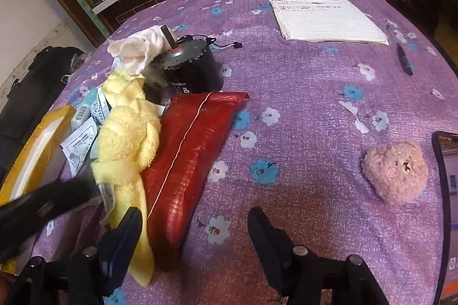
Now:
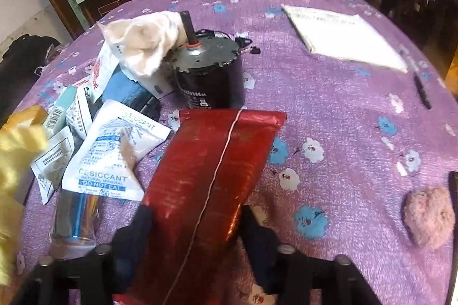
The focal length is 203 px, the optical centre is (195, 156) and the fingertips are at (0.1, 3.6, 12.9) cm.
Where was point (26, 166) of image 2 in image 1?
[59, 152]
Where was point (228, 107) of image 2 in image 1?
[204, 91]
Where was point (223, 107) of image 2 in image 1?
[200, 92]
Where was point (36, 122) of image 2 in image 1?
[67, 118]
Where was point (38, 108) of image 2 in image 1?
[68, 107]
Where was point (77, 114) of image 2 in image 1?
[98, 108]
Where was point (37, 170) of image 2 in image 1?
[68, 152]
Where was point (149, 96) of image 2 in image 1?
[150, 90]
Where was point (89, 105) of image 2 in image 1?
[107, 100]
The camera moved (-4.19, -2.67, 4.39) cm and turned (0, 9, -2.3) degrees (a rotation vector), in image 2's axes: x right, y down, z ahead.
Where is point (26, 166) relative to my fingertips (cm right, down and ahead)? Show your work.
In image 1: (59, 152)
Lens distortion: too large to triangulate
Estimated depth ≈ 16.6 cm
Right of the camera ≈ -18.7 cm
Down from the camera ≈ 1.1 cm
Offset = (right, down, depth) − fingertips = (-18.7, 1.1, 16.6) − (0.1, 3.6, 12.9) = (-18.8, -2.5, 3.7) cm
Between the fingers? no
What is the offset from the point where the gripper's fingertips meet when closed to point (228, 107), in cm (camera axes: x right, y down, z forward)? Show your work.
In image 1: (204, 91)
Lens distortion: small
Corrected for the turn = (204, 91) rotated by (0, -9, 2.3) degrees = (175, 90)
Disparity in x = 175 − 228 = -53 px
Pixels from centre = 175 − 195 = -20 px
Depth = (focal length × move right − pixels from centre × move ahead) / disparity = (203 × (-4.19) − (-20) × 4.39) / (-53) = (-850.57 − (-87.8)) / (-53) = -762.77 / (-53) = 14.4 cm
Right of the camera = (x − centre x) × depth / focal length = (228 − 195) × 14.4 / 203 = 2.3 cm
Down from the camera = (y − centre y) × depth / focal length = (107 − 156) × 14.4 / 203 = -3.5 cm
Offset = (right, down, depth) − fingertips = (2.3, -3.5, 14.4) − (0.1, 3.6, 12.9) = (2.2, -7.1, 1.5) cm
Between the fingers? no
